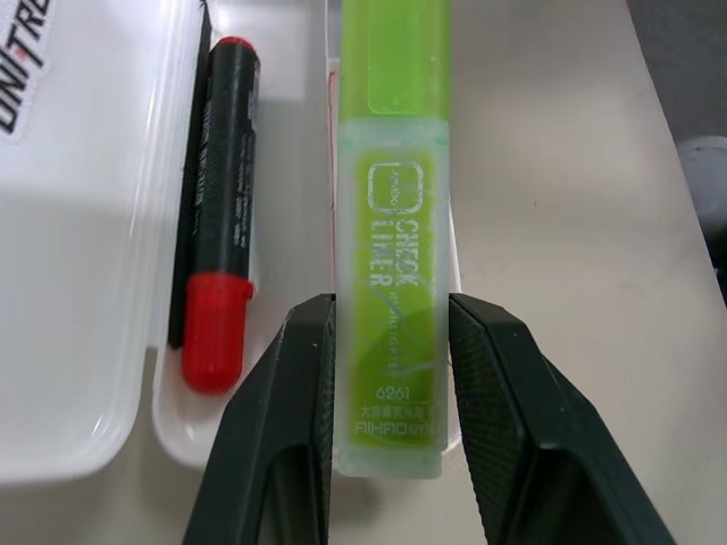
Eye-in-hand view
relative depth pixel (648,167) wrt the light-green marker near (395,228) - 82 mm
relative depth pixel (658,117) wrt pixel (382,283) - 92 mm
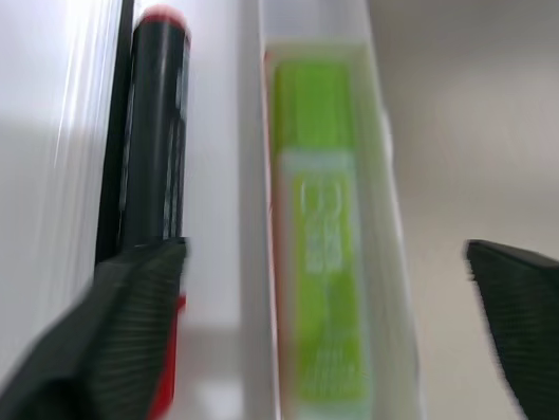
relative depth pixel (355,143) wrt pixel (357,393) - 27 mm
